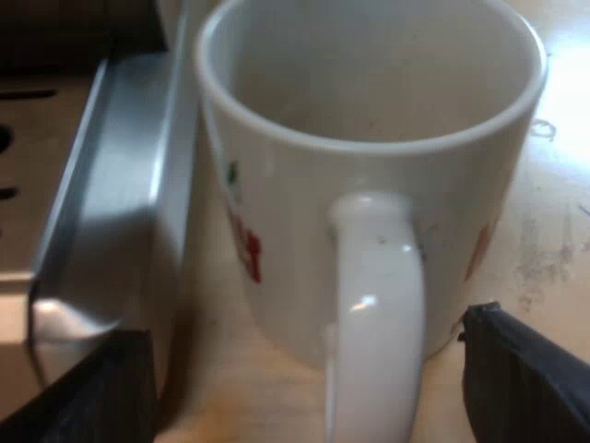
Is the gap between the camera and point (431, 207) smaller than 2 in? Return a boolean.

false

Point (314, 85) vs point (346, 379), which is nearer the lens?

point (346, 379)

Find the distance between point (431, 207) and point (191, 17).

6.5 in

I'd like the distance from the camera to point (191, 17).

9.6 in

Compare the depth of point (83, 177) and point (151, 365). Which is farther?

point (83, 177)

How far from the camera would you say point (499, 68) is?

5.8 in

